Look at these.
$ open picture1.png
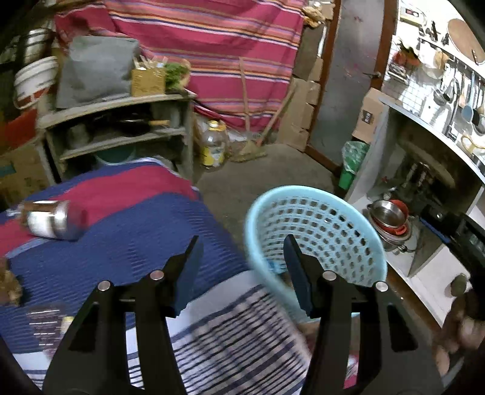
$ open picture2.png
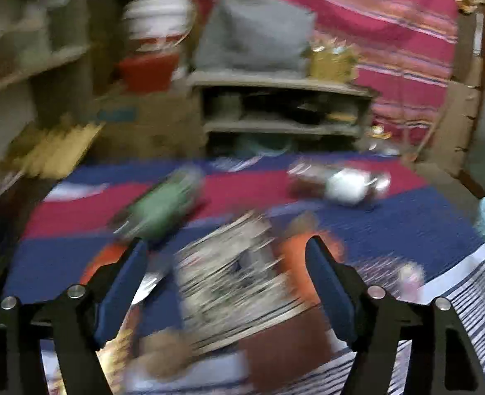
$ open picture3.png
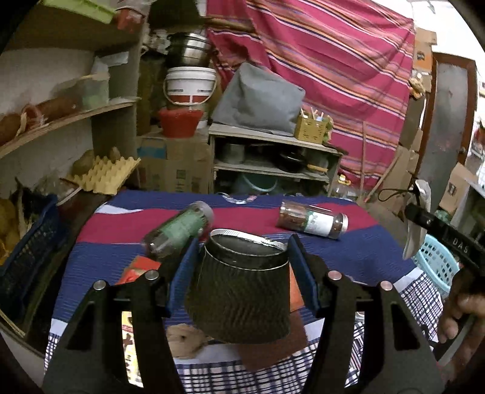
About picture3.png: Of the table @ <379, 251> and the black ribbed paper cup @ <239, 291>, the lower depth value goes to the black ribbed paper cup.
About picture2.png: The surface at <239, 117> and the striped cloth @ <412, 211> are 83cm apart.
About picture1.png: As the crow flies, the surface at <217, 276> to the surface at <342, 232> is 28cm.
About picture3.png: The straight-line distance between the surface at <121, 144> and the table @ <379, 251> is 102cm.
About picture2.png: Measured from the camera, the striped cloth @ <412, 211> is 37cm away.
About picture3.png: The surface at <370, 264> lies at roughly 30cm from the camera.
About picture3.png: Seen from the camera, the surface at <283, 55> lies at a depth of 100cm.
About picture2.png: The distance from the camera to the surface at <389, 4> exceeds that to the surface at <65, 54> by 45cm.
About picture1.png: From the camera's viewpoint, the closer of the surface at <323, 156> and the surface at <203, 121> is the surface at <203, 121>.
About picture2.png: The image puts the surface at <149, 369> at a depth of 18cm.
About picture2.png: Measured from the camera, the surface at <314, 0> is 97cm away.
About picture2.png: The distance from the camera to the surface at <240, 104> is 102cm.
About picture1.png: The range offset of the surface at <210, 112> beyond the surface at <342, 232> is 91cm.
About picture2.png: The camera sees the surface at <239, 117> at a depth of 105cm.
